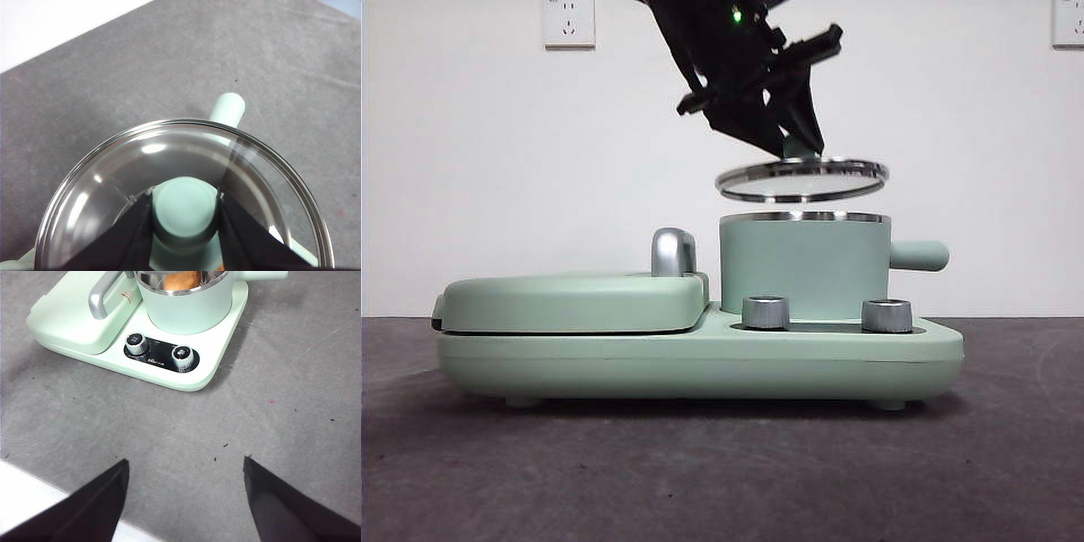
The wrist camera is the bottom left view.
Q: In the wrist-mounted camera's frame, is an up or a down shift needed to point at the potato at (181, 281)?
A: up
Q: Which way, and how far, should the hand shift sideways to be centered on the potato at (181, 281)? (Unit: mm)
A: left by 5mm
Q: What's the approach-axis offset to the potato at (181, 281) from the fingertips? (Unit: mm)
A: approx. 319mm
